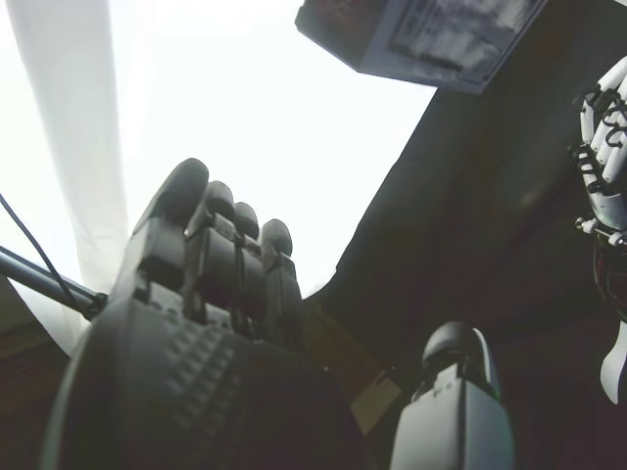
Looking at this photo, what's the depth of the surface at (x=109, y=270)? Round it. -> 0.30 meters
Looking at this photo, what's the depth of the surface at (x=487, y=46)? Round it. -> 0.16 meters
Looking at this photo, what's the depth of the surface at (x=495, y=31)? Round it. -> 0.15 meters
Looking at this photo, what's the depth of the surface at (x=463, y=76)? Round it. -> 0.16 meters
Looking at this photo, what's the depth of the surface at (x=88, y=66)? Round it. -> 0.16 meters
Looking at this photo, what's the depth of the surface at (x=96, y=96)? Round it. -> 0.18 meters
